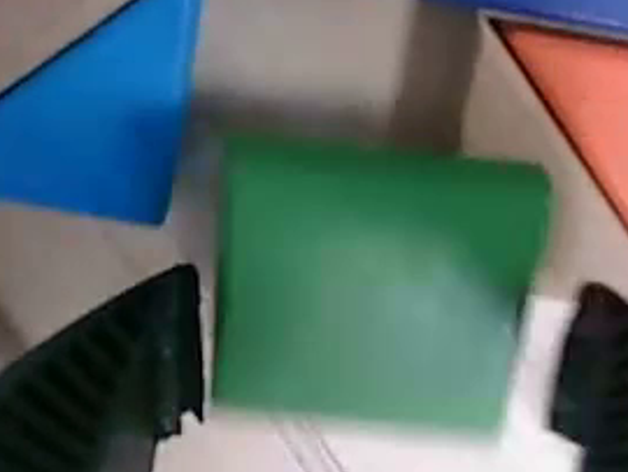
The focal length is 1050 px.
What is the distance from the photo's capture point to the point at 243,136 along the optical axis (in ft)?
0.390

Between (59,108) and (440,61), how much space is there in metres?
0.047

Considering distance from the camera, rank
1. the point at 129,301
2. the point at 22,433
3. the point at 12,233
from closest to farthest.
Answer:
the point at 22,433 → the point at 129,301 → the point at 12,233

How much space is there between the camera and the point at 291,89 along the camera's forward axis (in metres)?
0.130

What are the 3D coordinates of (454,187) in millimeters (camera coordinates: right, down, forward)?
(16, -5, 116)

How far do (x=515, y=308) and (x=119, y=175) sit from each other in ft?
0.162

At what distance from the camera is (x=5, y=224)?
0.138 metres

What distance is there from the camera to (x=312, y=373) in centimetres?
12.3

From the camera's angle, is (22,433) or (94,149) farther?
(94,149)

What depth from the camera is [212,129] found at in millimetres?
132

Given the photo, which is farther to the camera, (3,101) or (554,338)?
(554,338)

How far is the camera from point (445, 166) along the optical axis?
0.390 ft

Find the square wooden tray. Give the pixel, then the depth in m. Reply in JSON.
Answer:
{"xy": [84, 1], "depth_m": 0.119}

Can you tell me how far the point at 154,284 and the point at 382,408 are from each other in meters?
0.030

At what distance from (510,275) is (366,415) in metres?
0.024

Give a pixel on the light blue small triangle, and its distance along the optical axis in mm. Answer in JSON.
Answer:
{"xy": [84, 126], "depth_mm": 125}

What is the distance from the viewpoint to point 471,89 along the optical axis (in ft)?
0.411

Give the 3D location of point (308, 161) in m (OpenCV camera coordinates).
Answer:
(-0.001, -0.008, 0.116)

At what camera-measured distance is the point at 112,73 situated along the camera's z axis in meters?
0.122

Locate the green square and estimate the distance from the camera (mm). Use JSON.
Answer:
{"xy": [375, 277], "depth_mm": 119}
